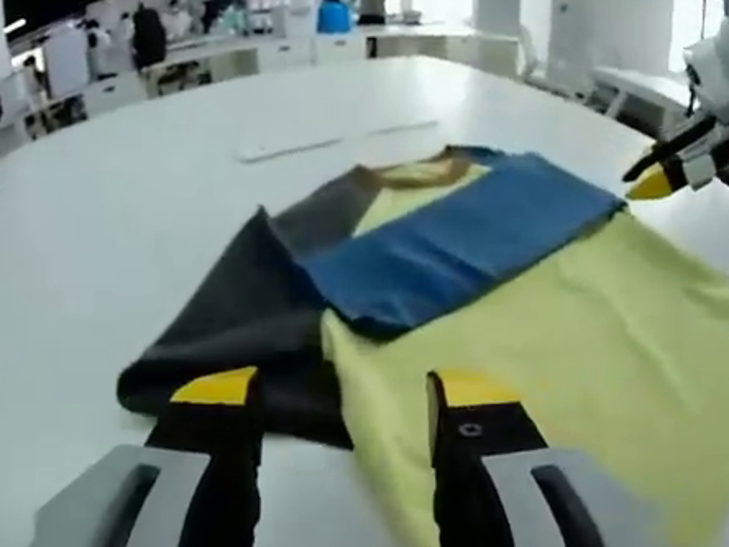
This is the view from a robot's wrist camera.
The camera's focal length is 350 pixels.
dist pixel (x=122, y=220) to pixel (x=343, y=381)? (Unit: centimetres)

The segment joining pixel (x=122, y=220) and pixel (x=343, y=381) has a length of 28.2 cm.

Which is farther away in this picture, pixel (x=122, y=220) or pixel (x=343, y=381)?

Of pixel (x=122, y=220) and pixel (x=343, y=381), the more distant from the viewpoint is pixel (x=122, y=220).

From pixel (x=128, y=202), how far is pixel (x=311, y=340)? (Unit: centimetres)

The actual distance between pixel (x=128, y=202) and pixel (x=311, y=340) is close to 28.6 cm.

